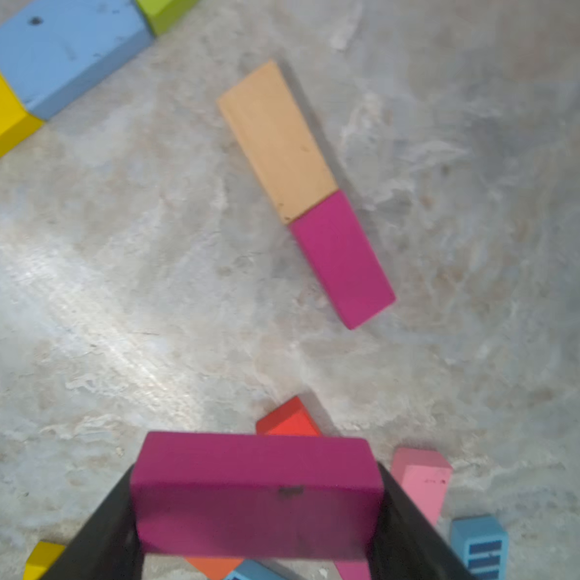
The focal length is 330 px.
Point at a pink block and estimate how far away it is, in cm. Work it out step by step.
Pixel: (328, 233)
Endpoints: (314, 207), (375, 314)
Span in the image = √((375 - 314)² + (314 - 207)²) = 123 px
True span ≈ 6.0 cm
Distance from the camera = focal length · true span / span in the image = 330 · 6.0 / 123 = 16.1 cm
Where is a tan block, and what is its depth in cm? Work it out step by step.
Pixel: (259, 108)
Endpoints: (248, 159), (307, 126)
Span in the image = √((307 - 248)² + (159 - 126)²) = 68 px
True span ≈ 3.1 cm
Distance from the camera = focal length · true span / span in the image = 330 · 3.1 / 68 = 15.0 cm
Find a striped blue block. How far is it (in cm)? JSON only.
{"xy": [64, 43], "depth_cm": 13.5}
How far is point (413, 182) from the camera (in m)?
0.174
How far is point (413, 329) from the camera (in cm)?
19.1
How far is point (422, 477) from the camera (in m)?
0.194
